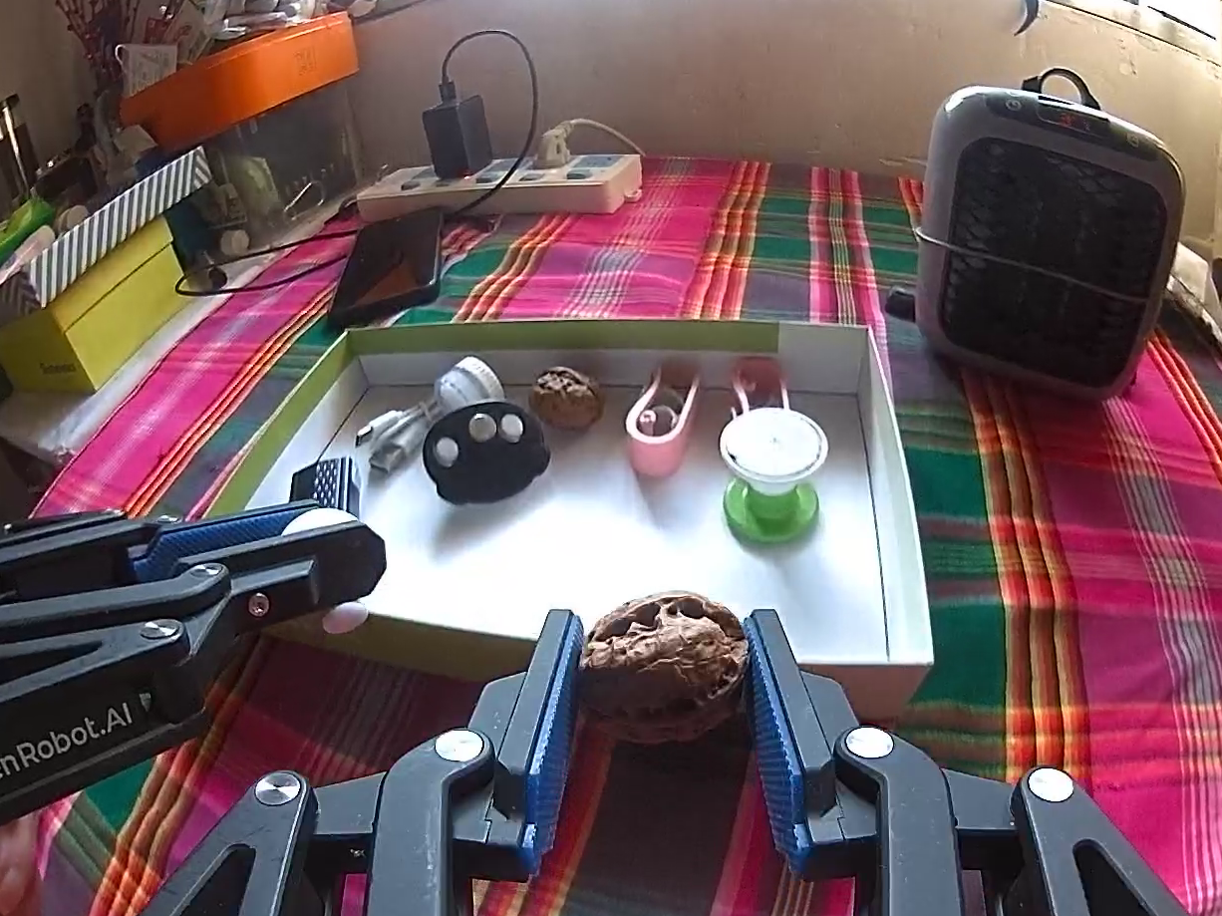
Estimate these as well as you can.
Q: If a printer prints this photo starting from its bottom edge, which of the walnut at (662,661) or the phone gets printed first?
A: the walnut
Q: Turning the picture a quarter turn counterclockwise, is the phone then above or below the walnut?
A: below
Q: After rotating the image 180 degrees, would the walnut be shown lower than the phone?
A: no
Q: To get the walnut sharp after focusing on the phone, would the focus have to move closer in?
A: yes
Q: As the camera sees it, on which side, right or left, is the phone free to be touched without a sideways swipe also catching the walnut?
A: left
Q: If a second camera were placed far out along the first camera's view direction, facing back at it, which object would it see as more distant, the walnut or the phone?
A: the walnut
